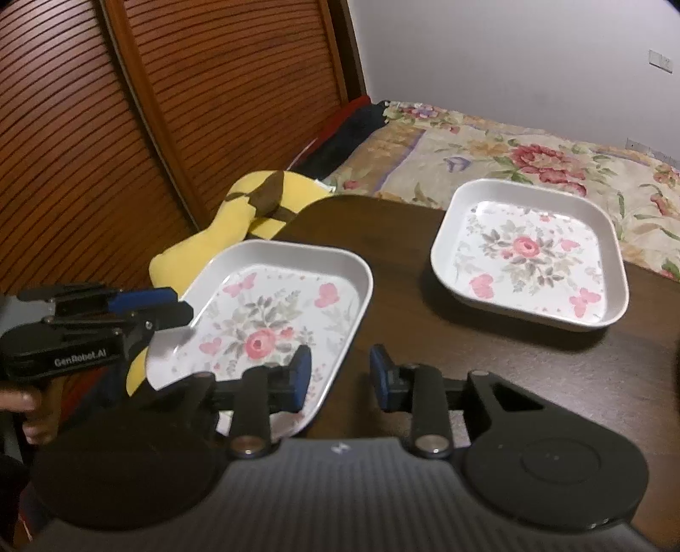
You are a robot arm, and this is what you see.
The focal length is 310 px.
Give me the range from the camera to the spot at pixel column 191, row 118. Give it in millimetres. The camera is 578 mm from the spot at pixel column 191, row 118.
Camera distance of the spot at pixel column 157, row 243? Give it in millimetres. The depth is 637 mm.
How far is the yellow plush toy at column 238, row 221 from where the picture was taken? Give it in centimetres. Roughly 41.7 cm from the viewpoint.
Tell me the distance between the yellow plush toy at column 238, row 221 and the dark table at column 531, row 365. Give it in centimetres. I'd say 39.0 cm.
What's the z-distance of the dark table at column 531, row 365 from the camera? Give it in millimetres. 155 mm from the camera.
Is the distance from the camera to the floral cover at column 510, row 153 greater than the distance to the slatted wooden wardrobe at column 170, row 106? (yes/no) yes
